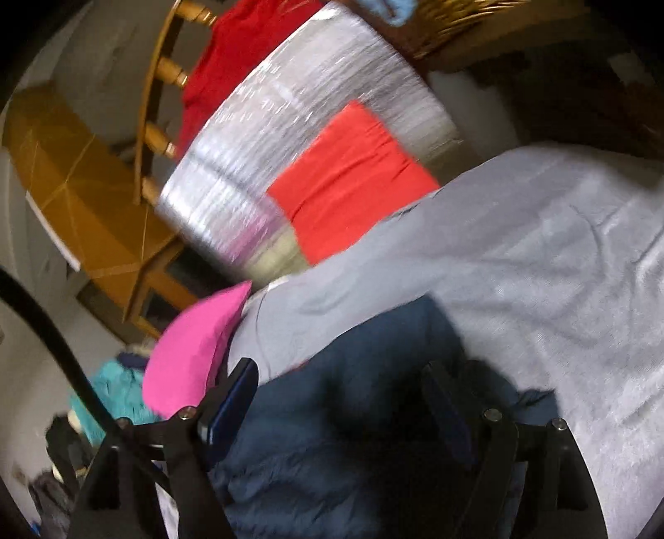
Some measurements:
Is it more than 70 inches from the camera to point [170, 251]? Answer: No.
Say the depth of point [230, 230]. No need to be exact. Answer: 85 centimetres.
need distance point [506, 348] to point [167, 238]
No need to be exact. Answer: 111 centimetres.
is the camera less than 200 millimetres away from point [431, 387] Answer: Yes.
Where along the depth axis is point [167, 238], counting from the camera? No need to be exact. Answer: 86 centimetres.
